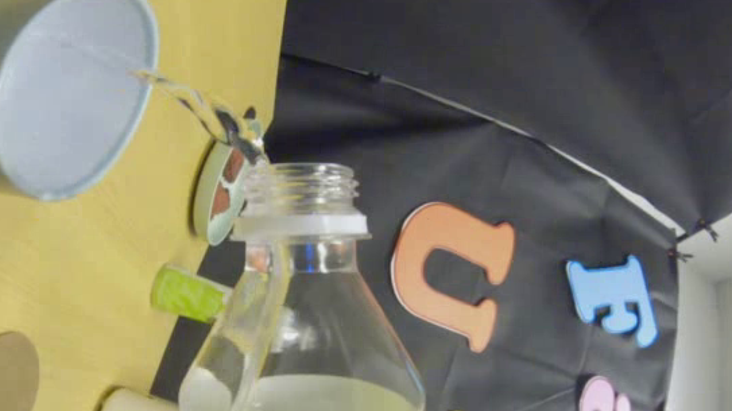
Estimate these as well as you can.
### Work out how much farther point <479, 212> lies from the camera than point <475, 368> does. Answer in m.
0.148 meters

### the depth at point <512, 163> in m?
1.035 meters

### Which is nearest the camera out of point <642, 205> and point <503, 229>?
point <503, 229>

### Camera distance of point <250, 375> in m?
0.082 meters

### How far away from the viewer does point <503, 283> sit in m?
0.897 meters

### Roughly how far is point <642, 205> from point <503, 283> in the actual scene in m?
0.684 meters

